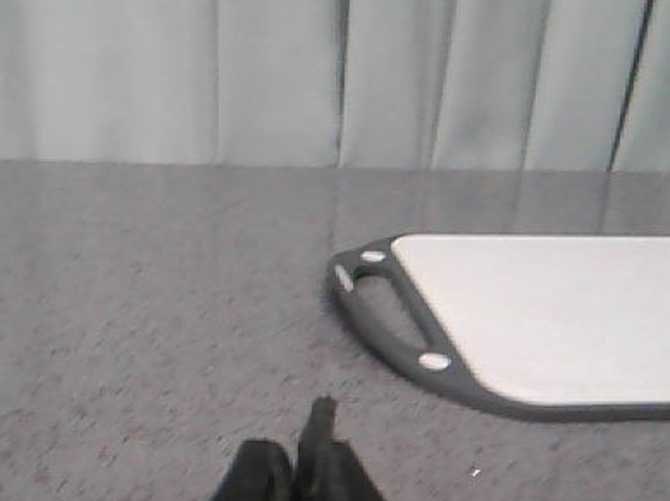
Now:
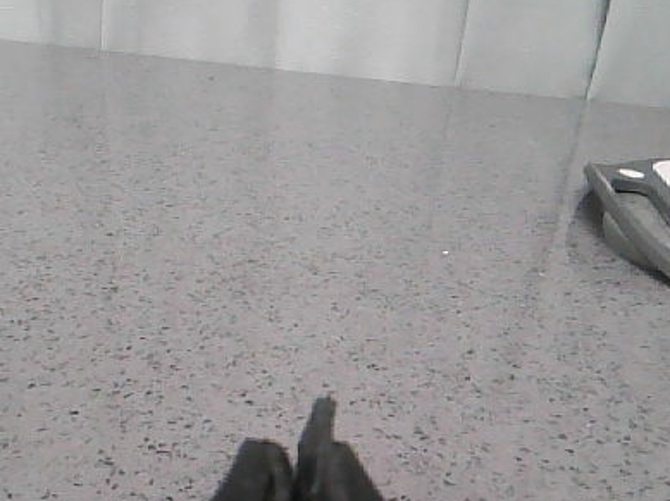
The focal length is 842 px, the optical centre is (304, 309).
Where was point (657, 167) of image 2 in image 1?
[395, 246]
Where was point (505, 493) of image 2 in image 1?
out of view
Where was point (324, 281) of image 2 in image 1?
[92, 425]
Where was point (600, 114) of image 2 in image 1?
[350, 181]
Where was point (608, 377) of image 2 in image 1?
hidden
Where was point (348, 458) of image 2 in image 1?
on the gripper
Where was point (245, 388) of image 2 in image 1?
out of view
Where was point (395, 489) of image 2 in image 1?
out of view
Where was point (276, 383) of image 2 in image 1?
out of view
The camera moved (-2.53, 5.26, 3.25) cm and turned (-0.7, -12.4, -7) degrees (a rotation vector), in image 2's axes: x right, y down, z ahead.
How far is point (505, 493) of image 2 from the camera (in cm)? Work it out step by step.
Same point in image 1: out of view, so can't triangulate
Estimated depth ≈ 24.3 cm
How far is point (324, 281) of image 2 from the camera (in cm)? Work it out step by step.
Same point in image 1: (92, 425)
Lens distortion: small
Corrected for the turn = (92, 425) rotated by (0.7, 12.4, 7) degrees = (267, 396)
Parallax in y = 396 − 281 = 115 px
Pixels from centre = 396 − 309 = 87 px
Depth = (focal length × move down − pixels from centre × move ahead) ÷ parallax = (842 × 5.26 − 87 × 3.25) ÷ 115 = (4428.92 − 282.75) ÷ 115 = 4146.17 ÷ 115 = 36.1 cm
